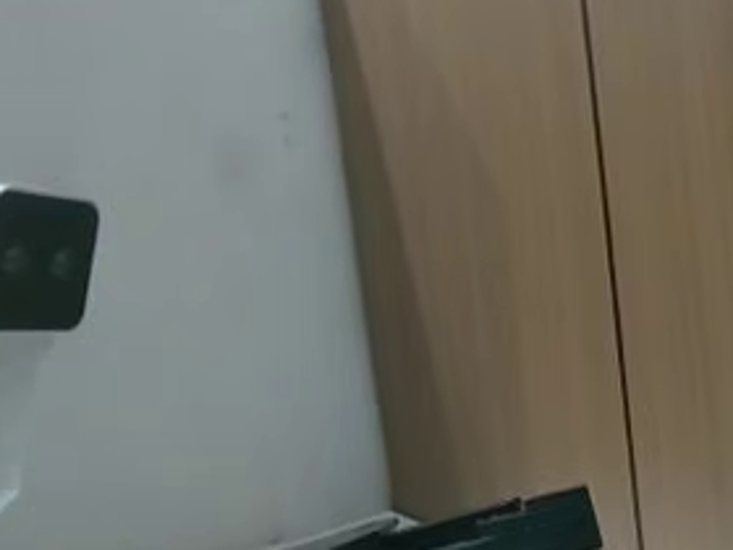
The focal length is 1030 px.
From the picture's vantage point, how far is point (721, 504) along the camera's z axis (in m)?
0.62

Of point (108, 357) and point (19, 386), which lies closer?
point (19, 386)

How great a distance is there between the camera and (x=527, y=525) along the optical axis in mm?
277

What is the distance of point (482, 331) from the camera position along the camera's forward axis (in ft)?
2.73

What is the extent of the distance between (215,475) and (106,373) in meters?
0.14

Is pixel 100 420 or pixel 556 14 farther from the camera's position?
pixel 100 420

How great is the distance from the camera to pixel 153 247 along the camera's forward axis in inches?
35.56

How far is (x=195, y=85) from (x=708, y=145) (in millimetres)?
483

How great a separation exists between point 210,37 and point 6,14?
16.2cm

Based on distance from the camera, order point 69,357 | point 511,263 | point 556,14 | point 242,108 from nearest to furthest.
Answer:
point 556,14, point 511,263, point 69,357, point 242,108

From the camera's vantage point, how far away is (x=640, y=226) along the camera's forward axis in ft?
2.12

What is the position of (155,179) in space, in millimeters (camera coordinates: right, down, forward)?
(-174, -78, 903)

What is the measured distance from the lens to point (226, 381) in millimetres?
940

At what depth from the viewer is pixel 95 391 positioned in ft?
2.90

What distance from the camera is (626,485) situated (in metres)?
0.70

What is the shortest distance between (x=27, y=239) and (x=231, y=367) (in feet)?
2.08

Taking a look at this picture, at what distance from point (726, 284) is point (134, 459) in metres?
0.54

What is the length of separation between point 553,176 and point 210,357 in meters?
0.37

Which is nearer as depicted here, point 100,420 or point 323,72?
point 100,420

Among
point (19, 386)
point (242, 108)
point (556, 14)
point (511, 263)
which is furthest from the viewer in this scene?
point (242, 108)

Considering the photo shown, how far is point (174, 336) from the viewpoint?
2.999ft

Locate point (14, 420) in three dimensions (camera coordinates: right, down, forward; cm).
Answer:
(-10.7, 4.5, 32.9)

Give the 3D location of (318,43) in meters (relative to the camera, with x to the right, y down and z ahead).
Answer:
(-0.041, -0.210, 0.973)
